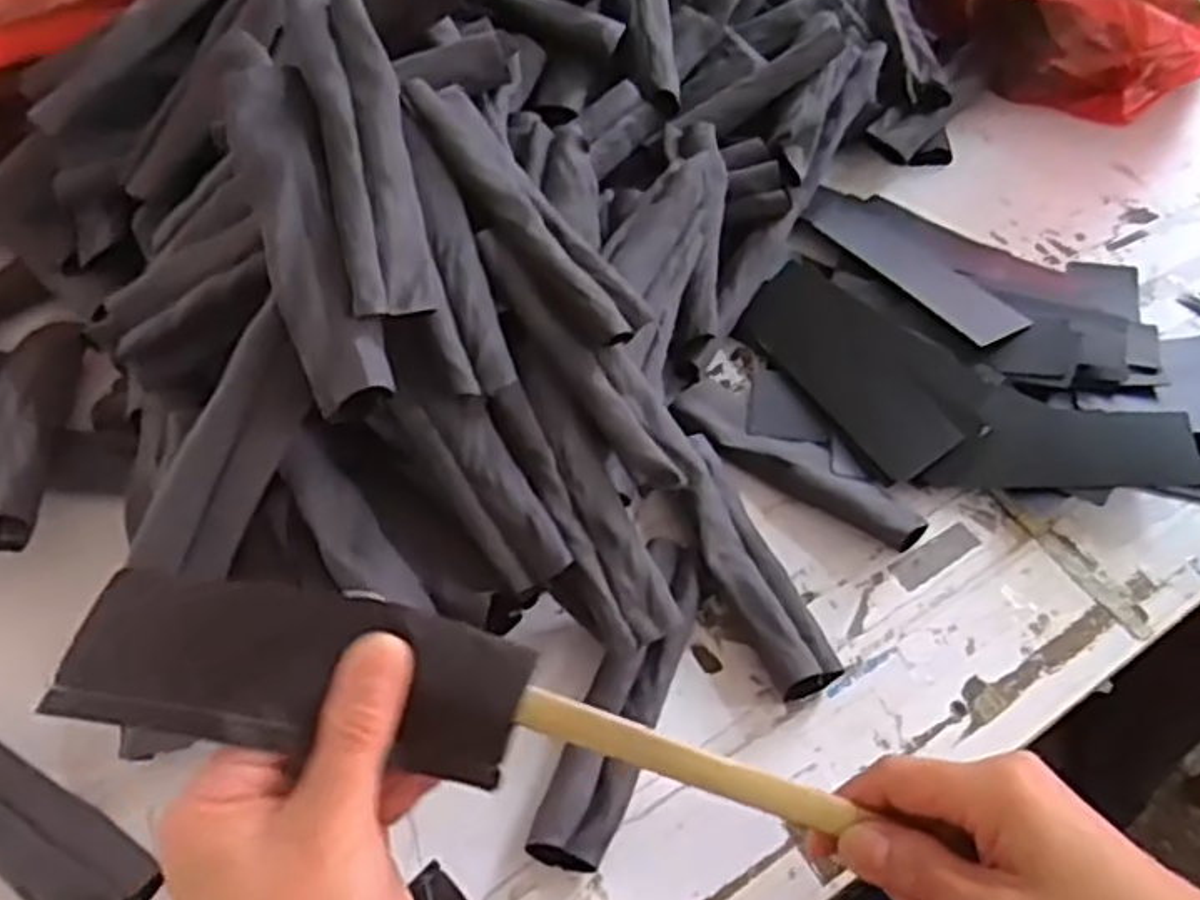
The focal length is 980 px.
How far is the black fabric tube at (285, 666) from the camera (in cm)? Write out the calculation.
Edge pixels: (73, 638), (518, 707)
True span ~ 15.0 cm
Span in pixels = sqrt((518 - 73)**2 + (707 - 638)**2) = 450 px
Depth = focal length * true span / span in pixels = 980 * 15.0 / 450 = 32.7 cm
